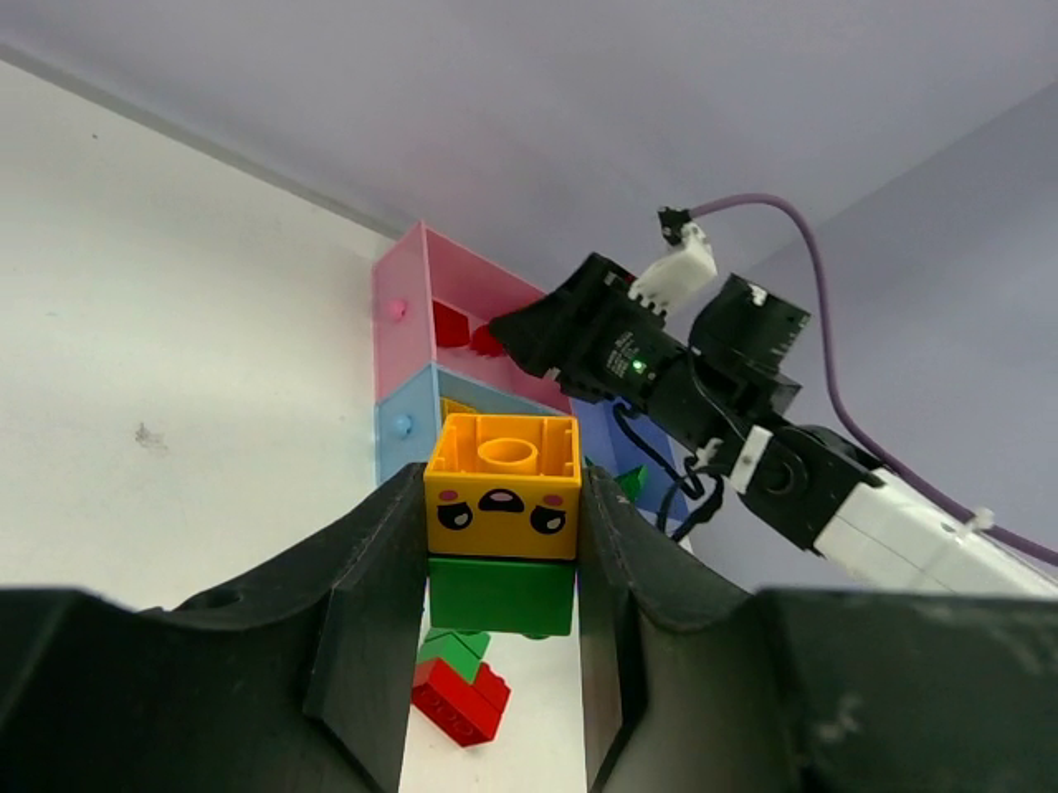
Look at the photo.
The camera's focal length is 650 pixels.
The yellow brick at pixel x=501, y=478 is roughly 0.030 m across.
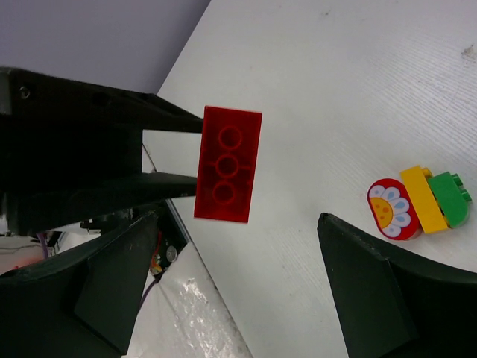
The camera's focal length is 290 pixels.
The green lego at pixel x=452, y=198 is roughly 0.026 m across.
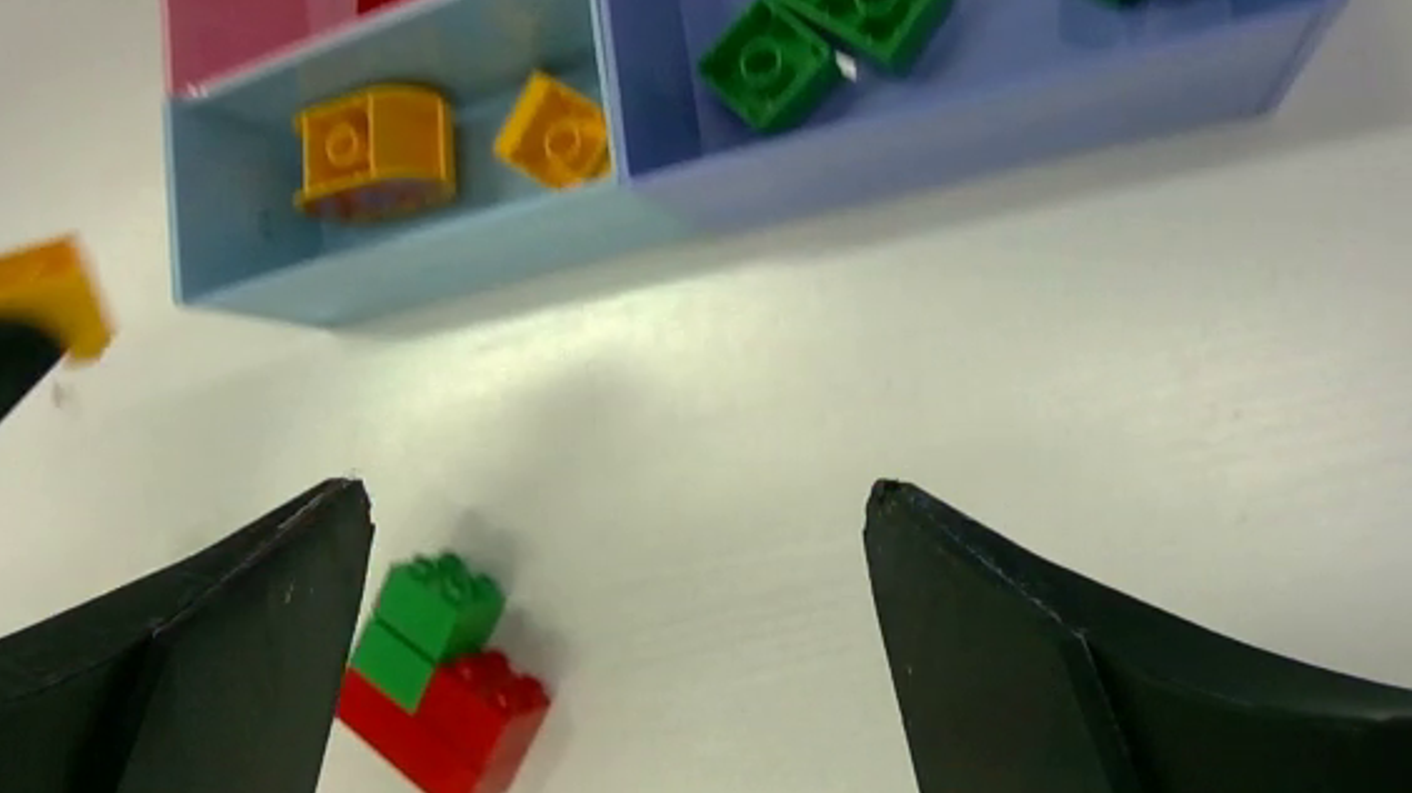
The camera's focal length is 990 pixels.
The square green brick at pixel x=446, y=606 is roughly 0.041 m across.
